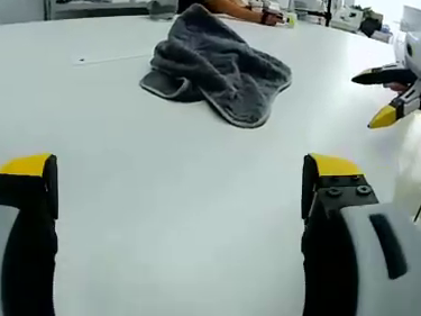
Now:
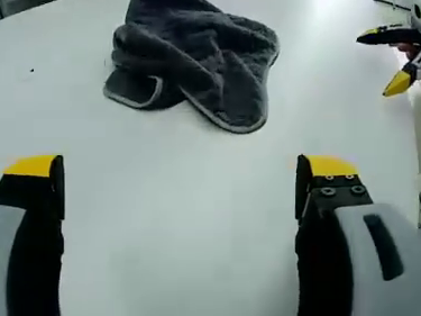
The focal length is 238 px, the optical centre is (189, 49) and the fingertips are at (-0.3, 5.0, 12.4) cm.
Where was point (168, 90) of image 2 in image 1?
[192, 89]
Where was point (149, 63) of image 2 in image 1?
[180, 67]
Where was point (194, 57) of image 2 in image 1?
[215, 68]
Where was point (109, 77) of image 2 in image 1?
[146, 75]
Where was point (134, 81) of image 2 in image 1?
[165, 80]
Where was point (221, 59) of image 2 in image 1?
[238, 76]
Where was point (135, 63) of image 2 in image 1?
[169, 67]
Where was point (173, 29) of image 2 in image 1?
[204, 49]
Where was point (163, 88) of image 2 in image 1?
[188, 86]
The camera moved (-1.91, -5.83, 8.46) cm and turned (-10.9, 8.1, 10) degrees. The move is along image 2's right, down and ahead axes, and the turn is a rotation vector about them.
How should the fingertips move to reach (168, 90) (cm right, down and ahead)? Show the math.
Match in image 1: (192, 89)
Lens distortion: small
Without the rotation = (192, 89) rotated by (10.9, -8.1, -10) degrees = (161, 45)
Shift in y = 45 - 90 = -45 px
Pixels from centre = 45 - 49 = -4 px
Depth = (focal length * move down - pixels from centre * move ahead) / shift = (238 * (-5.83) - (-4) * 8.46) / (-45) = (-1387.54 - (-33.84)) / (-45) = -1353.7 / (-45) = 30.1 cm
Right of the camera = (x - centre x) * depth / focal length = (168 - 189) * 30.1 / 238 = -2.7 cm
Down from the camera = (y - centre y) * depth / focal length = (90 - 49) * 30.1 / 238 = 5.2 cm
Offset = (right, down, depth) - fingertips = (-2.7, 5.2, 30.1) - (-0.3, 5.0, 12.4) = (-2.4, 0.2, 17.7) cm
Between the fingers? no
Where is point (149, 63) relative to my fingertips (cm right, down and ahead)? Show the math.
Match in image 1: (180, 67)
Lens distortion: small
Without the rotation = (180, 67) rotated by (10.9, -8.1, -10) degrees = (145, 26)
Shift in y = 26 - 63 = -37 px
Pixels from centre = 26 - 49 = -23 px
Depth = (focal length * move down - pixels from centre * move ahead) / shift = (238 * (-5.83) - (-23) * 8.46) / (-37) = (-1387.54 - (-194.58)) / (-37) = -1192.96 / (-37) = 32.2 cm
Right of the camera = (x - centre x) * depth / focal length = (149 - 189) * 32.2 / 238 = -5.4 cm
Down from the camera = (y - centre y) * depth / focal length = (63 - 49) * 32.2 / 238 = 1.9 cm
Offset = (right, down, depth) - fingertips = (-5.4, 1.9, 32.2) - (-0.3, 5.0, 12.4) = (-5.1, -3.1, 19.8) cm
Between the fingers? no
